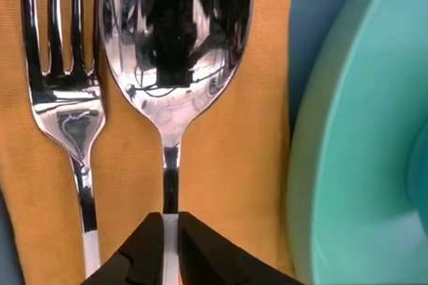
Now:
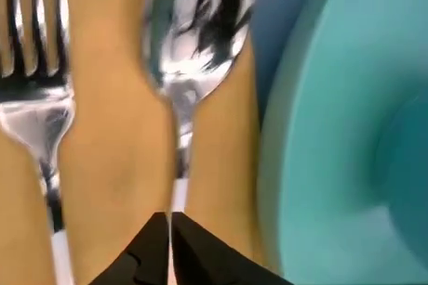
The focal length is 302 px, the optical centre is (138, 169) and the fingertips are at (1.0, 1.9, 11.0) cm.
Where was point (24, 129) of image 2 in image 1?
[59, 129]
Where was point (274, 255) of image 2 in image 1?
[305, 260]
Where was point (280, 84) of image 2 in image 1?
[314, 87]
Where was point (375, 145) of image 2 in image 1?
[408, 151]
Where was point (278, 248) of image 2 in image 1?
[310, 253]
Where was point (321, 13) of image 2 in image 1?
[365, 12]
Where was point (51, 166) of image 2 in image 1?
[83, 165]
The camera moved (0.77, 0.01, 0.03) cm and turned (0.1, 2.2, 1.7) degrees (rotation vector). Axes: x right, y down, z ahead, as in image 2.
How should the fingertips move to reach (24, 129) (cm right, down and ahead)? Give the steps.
Same point in image 1: (59, 129)
Lens distortion: small
Without the rotation = (59, 129) rotated by (-0.1, -2.2, -1.7) degrees = (45, 132)
Disparity in x = 45 - 24 = 21 px
Pixels from centre = 45 - 138 = -93 px
Depth = (focal length * move right - pixels from centre * move ahead) / disparity = (302 * 0.77 - (-93) * 0.03) / 21 = (232.54 - (-2.79)) / 21 = 235.33 / 21 = 11.2 cm
Right of the camera = (x - centre x) * depth / focal length = (24 - 138) * 11.2 / 302 = -4.2 cm
Down from the camera = (y - centre y) * depth / focal length = (129 - 169) * 11.2 / 302 = -1.5 cm
From the fingertips = (right, down, depth) - fingertips = (-4.2, -1.5, 11.2) - (1.0, 1.9, 11.0) = (-5.2, -3.4, 0.2) cm
Would closing now pinch that exact spot? no
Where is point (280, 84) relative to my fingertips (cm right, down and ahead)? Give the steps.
Same point in image 1: (314, 87)
Lens distortion: small
Without the rotation = (314, 87) rotated by (-0.1, -2.2, -1.7) degrees = (296, 84)
Disparity in x = 296 - 280 = 16 px
Pixels from centre = 296 - 138 = 158 px
Depth = (focal length * move right - pixels from centre * move ahead) / disparity = (302 * 0.77 - 158 * 0.03) / 16 = (232.54 - 4.74) / 16 = 227.8 / 16 = 14.2 cm
Right of the camera = (x - centre x) * depth / focal length = (280 - 138) * 14.2 / 302 = 6.7 cm
Down from the camera = (y - centre y) * depth / focal length = (84 - 169) * 14.2 / 302 = -4.0 cm
From the fingertips = (right, down, depth) - fingertips = (6.7, -4.0, 14.2) - (1.0, 1.9, 11.0) = (5.7, -5.9, 3.2) cm
Would closing now pinch that exact spot? no
